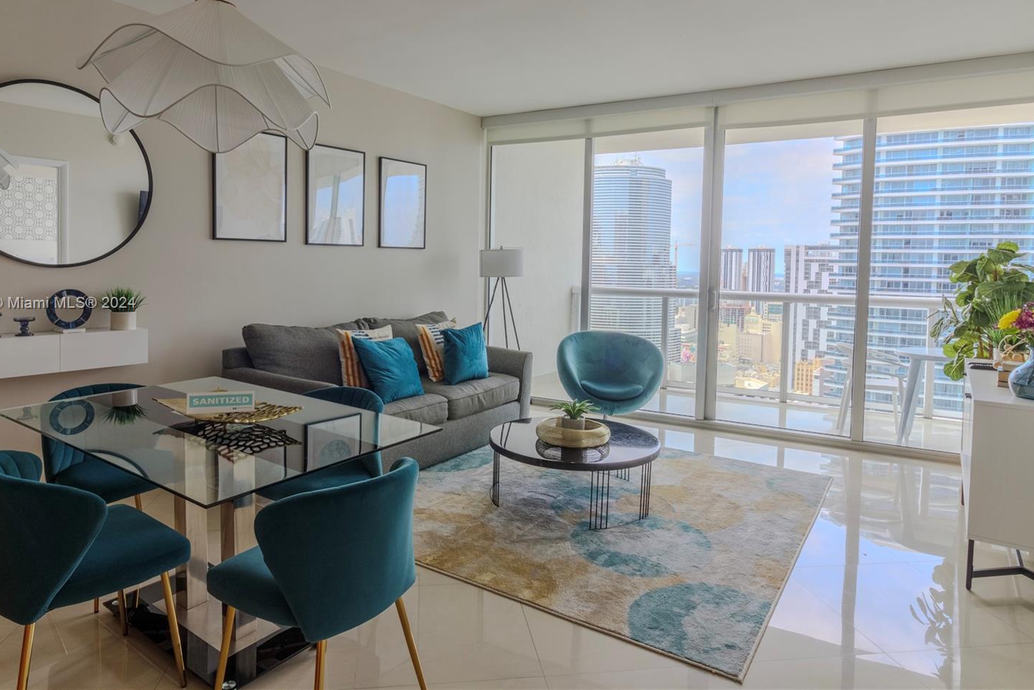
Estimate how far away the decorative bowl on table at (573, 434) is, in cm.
334.0
